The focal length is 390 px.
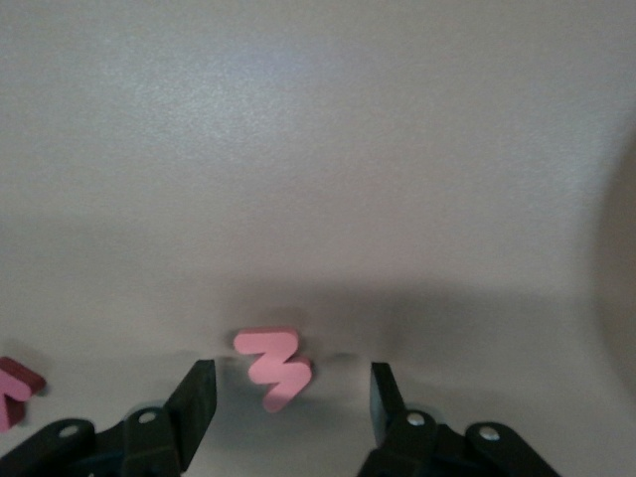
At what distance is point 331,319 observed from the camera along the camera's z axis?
0.164m

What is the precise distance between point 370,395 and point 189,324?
81mm

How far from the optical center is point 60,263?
0.532 feet

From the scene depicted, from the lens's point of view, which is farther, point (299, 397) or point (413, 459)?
point (299, 397)

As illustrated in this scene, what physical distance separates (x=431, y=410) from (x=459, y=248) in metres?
0.072

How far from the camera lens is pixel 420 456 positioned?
0.307 feet

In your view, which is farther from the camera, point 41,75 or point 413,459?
point 41,75

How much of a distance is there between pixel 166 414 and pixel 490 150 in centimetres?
15.3

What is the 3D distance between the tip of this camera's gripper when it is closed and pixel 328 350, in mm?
19

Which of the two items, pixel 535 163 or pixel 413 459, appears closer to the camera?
pixel 413 459

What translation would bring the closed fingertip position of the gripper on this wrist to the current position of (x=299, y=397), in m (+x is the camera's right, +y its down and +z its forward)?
(0.002, 0.009, 0.003)

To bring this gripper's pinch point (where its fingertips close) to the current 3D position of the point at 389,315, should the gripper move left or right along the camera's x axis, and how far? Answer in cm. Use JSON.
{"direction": "right", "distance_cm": 4.0}

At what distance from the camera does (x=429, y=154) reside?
0.159 m

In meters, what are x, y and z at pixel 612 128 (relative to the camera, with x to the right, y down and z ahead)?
(0.121, -0.046, 0.158)

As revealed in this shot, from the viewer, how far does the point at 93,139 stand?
15.8 centimetres

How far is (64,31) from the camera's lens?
155mm

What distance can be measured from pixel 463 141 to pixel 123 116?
0.462 feet

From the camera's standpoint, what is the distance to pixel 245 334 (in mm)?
159

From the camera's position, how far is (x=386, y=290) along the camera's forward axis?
0.163m

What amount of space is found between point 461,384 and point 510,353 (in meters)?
0.025

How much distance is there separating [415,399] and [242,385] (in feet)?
0.248

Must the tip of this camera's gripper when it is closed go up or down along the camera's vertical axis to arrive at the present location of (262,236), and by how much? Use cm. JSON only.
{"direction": "up", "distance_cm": 6.1}

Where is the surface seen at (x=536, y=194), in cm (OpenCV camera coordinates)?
(9.0, -1.9, 16.0)

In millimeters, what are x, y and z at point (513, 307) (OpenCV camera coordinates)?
(82, 29, 163)

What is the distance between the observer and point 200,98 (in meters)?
0.157
